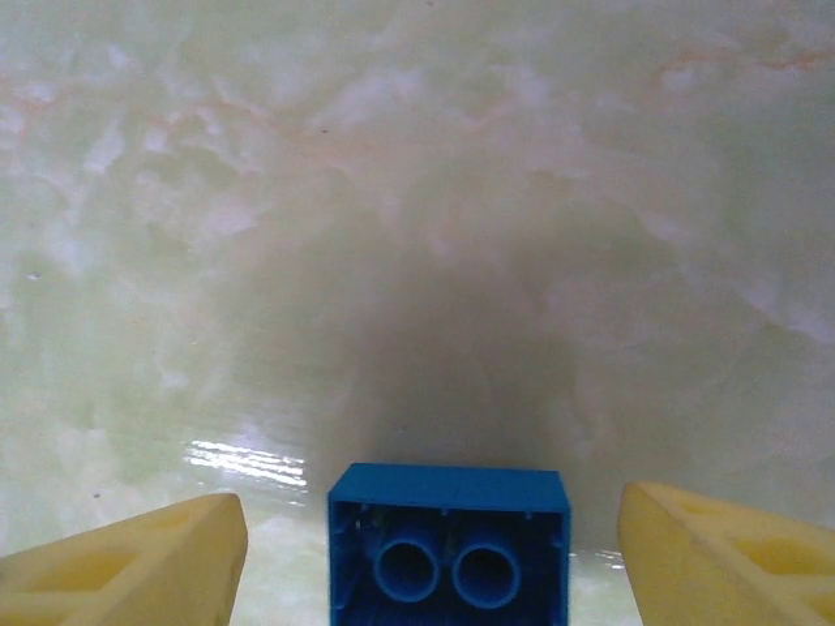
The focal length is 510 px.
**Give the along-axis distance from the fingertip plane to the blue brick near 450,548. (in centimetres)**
0.7 centimetres

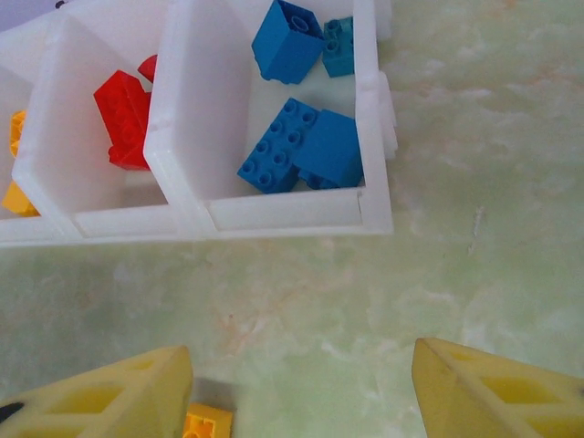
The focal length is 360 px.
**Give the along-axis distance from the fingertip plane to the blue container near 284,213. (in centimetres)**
11.4 centimetres

